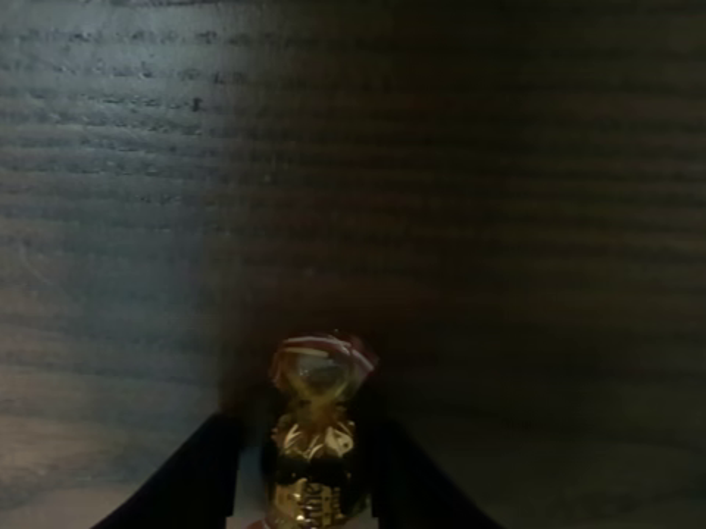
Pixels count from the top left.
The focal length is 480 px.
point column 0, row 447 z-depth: 9.5 centimetres
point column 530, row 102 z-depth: 7.8 centimetres
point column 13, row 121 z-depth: 7.3 centimetres
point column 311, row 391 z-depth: 8.5 centimetres
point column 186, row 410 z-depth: 9.5 centimetres
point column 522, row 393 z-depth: 9.8 centimetres
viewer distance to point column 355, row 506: 7.1 centimetres
